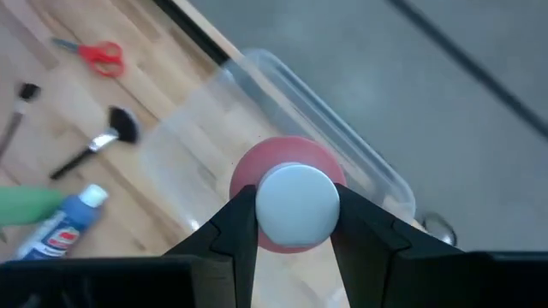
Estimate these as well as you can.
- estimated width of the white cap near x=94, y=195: 3.0cm
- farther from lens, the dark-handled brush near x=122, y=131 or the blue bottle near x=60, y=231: the dark-handled brush
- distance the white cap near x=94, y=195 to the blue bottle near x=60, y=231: 5.8cm
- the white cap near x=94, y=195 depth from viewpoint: 38.5cm
